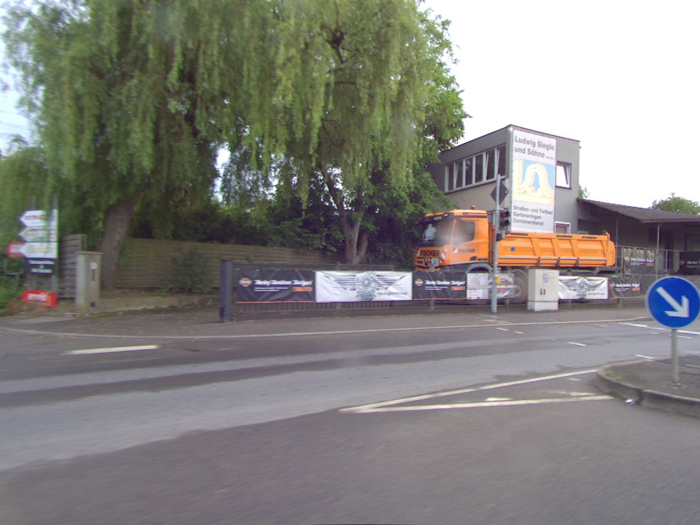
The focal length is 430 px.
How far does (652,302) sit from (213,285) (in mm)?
16481

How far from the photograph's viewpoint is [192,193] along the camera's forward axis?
1893 cm

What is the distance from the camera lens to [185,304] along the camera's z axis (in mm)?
15046

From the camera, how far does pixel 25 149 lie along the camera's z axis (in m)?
14.3

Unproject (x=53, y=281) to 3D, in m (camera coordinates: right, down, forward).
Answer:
(-8.84, 0.54, 13.24)

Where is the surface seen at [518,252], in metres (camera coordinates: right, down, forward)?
(6.38, -0.35, 16.02)

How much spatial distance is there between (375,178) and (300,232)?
16.5 ft

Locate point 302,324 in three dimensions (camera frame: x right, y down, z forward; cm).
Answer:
(-105, 135, 970)

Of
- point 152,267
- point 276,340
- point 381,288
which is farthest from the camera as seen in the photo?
point 152,267

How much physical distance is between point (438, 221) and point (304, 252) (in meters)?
8.40

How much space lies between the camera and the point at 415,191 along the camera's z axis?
22293 millimetres

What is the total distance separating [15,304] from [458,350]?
1366 centimetres

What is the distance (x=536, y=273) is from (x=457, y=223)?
3.09m

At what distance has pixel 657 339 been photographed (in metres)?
9.15

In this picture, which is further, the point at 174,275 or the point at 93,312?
the point at 174,275

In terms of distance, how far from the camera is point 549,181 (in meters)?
22.4

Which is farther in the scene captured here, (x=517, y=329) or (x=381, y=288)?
(x=381, y=288)

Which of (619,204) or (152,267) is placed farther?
(619,204)

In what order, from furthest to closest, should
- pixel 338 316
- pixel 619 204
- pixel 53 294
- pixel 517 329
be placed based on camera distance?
pixel 619 204 > pixel 53 294 > pixel 338 316 > pixel 517 329

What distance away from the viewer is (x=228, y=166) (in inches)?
668

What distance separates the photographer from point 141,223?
62.8ft

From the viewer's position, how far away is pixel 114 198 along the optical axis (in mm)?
14299

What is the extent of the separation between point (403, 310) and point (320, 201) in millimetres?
11696
